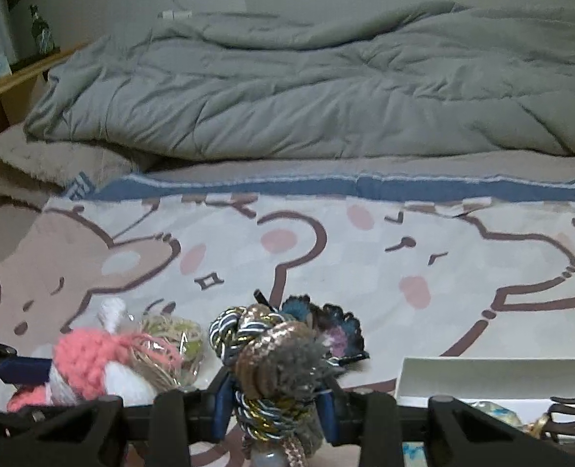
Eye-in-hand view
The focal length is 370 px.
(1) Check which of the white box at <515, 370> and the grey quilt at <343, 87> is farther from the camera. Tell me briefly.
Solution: Farther: the grey quilt
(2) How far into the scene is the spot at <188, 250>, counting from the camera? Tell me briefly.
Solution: That's 0.449 m.
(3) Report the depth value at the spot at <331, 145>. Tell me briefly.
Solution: It's roughly 0.637 m from the lens.
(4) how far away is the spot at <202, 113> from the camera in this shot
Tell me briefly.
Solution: The depth is 0.665 m.
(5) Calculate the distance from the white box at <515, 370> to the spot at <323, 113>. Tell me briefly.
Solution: Estimated: 0.528 m.
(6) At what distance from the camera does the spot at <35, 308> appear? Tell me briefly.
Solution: Estimated at 0.419 m.
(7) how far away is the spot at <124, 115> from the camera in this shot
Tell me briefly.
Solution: Around 0.643 m.
